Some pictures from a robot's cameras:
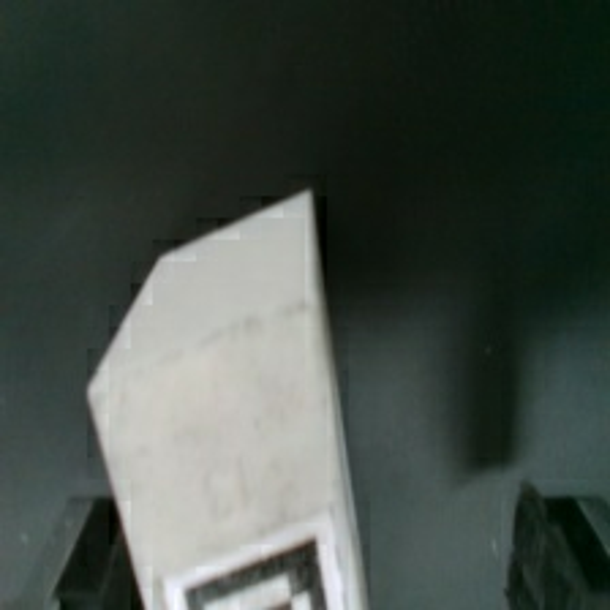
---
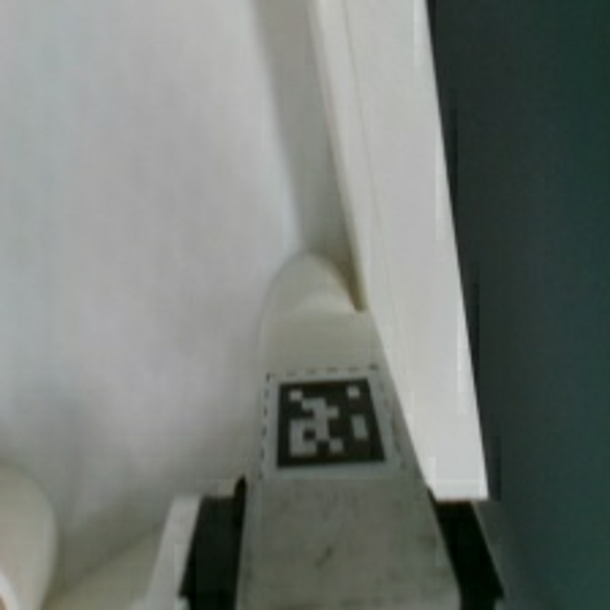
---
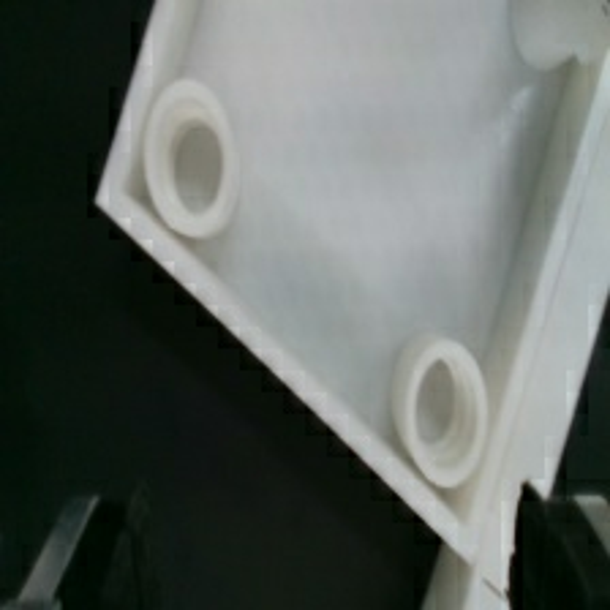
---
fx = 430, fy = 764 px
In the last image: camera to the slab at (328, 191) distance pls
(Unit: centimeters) roughly 19.5 cm
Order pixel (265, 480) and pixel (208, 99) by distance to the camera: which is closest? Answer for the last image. pixel (208, 99)
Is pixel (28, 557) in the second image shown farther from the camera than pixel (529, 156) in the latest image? nope
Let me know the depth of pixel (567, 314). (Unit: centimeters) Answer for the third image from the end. roughly 8.7 cm
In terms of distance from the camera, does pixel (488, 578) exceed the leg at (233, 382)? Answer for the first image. yep
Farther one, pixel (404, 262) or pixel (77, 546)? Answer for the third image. pixel (404, 262)
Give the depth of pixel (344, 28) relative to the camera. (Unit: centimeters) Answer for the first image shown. roughly 7.6 cm
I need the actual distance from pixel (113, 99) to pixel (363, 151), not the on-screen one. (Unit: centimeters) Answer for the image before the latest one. roughly 7.8 cm
